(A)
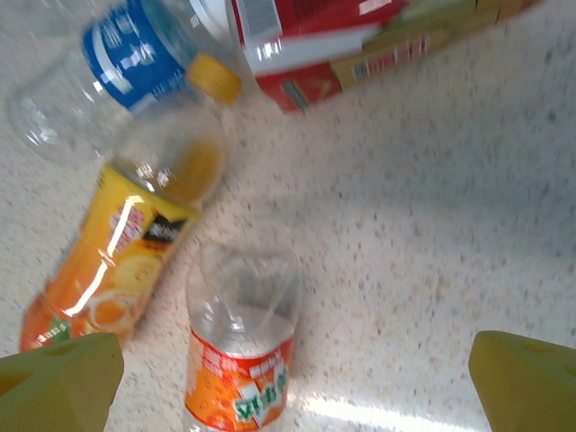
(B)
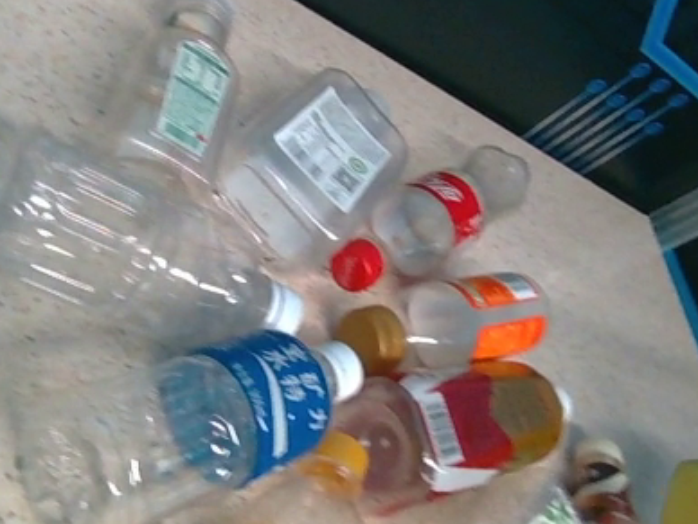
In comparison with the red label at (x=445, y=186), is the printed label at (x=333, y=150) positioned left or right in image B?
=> left
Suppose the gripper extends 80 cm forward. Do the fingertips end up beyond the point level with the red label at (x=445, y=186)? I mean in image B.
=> yep
